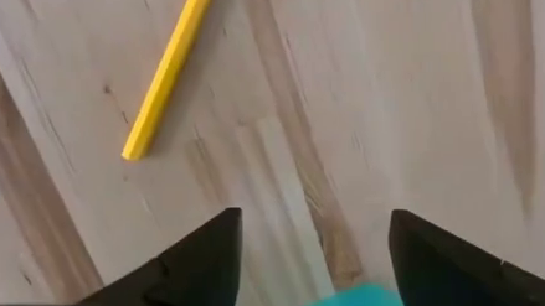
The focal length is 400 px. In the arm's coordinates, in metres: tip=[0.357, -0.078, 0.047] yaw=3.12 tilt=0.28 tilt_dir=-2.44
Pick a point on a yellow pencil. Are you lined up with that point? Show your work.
Yellow pencil: at (181, 46)
Spot straight below the gripper: (281, 182)
Offset right in the image ≈ -0.037 m
Offset up in the image ≈ 0.054 m
Image right, in the arm's axes = (cos(yaw), sin(yaw)) = (cos(3.12), sin(3.12)) = (-1.000, 0.022)
Image up, in the arm's axes = (-sin(yaw), cos(yaw)) = (-0.022, -1.000)
Move = offset right * image right + offset up * image up = -0.037 * (-1.000, 0.022) + 0.054 * (-0.022, -1.000) = (0.036, -0.055) m
New position = tip + move = (0.357, -0.078) + (0.036, -0.055) = (0.393, -0.133) m
Length of the move = sqrt(0.036^2 + (-0.055)^2) = 0.066 m
Lined up (within 0.02 m)? 0.066 >= 0.02, so no
